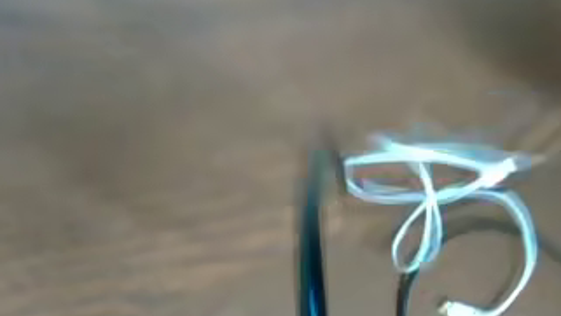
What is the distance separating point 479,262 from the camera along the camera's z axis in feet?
1.441

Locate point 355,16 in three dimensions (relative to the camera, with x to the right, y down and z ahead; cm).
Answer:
(6.7, -12.4, 50.2)

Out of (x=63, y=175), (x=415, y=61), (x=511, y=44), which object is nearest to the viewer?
(x=63, y=175)

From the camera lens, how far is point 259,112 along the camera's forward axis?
44.2 cm

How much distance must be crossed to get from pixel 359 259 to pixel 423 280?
0.177 feet

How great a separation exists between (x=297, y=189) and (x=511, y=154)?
7.92 inches

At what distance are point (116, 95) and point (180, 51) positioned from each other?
62 millimetres

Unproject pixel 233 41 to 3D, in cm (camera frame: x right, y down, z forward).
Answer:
(-3.7, -9.3, 46.1)

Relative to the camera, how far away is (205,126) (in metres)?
0.426

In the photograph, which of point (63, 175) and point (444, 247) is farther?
point (444, 247)

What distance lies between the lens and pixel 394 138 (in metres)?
0.464

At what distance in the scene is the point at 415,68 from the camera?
497 mm

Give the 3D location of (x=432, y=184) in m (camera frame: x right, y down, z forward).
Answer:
(0.124, 0.022, 0.456)

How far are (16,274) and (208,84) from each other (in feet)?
0.617

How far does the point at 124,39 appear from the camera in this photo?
0.437 meters

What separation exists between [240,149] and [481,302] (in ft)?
0.720

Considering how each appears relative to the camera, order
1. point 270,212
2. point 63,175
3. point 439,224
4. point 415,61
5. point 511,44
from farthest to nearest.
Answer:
point 511,44 → point 415,61 → point 439,224 → point 270,212 → point 63,175

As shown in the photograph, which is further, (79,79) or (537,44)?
(537,44)

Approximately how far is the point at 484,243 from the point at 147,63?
298 millimetres

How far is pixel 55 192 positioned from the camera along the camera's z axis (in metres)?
0.381

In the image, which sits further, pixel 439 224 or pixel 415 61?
pixel 415 61

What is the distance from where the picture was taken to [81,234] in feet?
1.227

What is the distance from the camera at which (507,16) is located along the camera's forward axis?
1.813 ft
